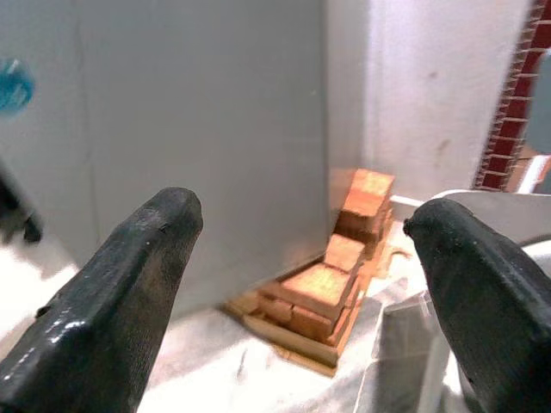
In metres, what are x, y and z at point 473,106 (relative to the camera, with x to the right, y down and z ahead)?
(0.478, -0.229, 0.837)

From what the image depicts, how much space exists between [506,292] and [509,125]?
0.93m

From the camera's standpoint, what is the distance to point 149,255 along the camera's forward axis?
69mm

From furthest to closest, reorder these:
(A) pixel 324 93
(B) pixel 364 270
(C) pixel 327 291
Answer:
(B) pixel 364 270 → (C) pixel 327 291 → (A) pixel 324 93

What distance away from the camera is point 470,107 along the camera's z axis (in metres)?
0.84

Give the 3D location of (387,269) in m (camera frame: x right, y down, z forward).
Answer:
(0.310, 0.188, 0.955)

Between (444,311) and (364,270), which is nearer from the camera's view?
(444,311)

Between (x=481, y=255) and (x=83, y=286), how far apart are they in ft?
0.25

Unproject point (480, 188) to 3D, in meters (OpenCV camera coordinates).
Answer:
(0.550, -0.033, 0.927)

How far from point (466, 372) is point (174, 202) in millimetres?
79

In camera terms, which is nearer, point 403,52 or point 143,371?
point 143,371

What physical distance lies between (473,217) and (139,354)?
0.08m

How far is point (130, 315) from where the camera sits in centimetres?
6.3

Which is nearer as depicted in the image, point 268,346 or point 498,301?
point 498,301

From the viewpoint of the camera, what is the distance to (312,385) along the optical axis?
2.560 ft

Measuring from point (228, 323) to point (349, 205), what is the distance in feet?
1.47

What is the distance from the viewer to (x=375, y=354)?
0.81m

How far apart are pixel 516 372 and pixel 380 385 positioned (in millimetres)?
809

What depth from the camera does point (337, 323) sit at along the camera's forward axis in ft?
2.53

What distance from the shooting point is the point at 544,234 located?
19.20 inches

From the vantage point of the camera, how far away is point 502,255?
2.75 inches

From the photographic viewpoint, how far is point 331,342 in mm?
780

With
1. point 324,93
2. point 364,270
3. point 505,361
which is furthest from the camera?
point 364,270
